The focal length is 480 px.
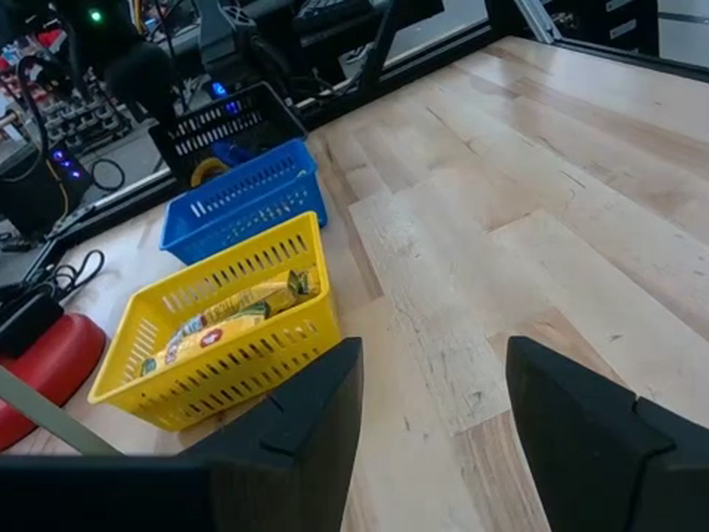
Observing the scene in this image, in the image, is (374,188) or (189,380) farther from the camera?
(374,188)

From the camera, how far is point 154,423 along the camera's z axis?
0.308 metres

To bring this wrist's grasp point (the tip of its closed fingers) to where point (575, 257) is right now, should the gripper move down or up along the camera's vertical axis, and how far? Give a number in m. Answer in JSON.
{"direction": "up", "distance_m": 0.025}

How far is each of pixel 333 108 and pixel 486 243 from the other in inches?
17.38

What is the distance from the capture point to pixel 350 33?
986 millimetres

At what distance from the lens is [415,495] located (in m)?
0.215

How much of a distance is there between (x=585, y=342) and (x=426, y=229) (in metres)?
0.170

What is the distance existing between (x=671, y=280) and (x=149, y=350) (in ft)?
1.094

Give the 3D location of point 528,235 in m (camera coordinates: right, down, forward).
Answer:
(0.121, -0.021, 0.324)

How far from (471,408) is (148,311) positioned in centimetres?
25.0

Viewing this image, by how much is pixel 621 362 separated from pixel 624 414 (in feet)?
0.597

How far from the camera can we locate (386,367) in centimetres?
28.5

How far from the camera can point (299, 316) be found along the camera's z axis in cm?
27.4

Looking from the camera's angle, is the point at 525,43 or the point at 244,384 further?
the point at 525,43

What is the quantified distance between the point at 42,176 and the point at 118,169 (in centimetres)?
113.7

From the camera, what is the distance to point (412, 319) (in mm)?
307

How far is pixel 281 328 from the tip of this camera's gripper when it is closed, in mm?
181

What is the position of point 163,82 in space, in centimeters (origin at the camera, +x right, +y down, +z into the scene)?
(-18.8, -18.2, 49.1)

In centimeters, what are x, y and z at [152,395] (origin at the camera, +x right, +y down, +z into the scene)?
(-11.8, 7.6, 29.0)

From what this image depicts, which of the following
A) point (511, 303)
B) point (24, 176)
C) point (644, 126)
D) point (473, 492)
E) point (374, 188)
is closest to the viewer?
point (473, 492)

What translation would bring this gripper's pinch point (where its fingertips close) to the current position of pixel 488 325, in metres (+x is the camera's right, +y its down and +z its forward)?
(0.059, 0.015, 0.167)

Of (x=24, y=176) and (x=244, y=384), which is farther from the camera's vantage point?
(x=24, y=176)

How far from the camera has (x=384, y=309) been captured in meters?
0.327

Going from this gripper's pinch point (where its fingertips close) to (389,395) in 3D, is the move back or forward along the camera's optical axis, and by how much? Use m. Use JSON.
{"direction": "forward", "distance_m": 0.159}

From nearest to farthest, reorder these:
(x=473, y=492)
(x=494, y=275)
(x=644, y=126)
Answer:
1. (x=473, y=492)
2. (x=494, y=275)
3. (x=644, y=126)

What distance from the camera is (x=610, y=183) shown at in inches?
12.95

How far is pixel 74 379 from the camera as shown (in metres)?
0.418
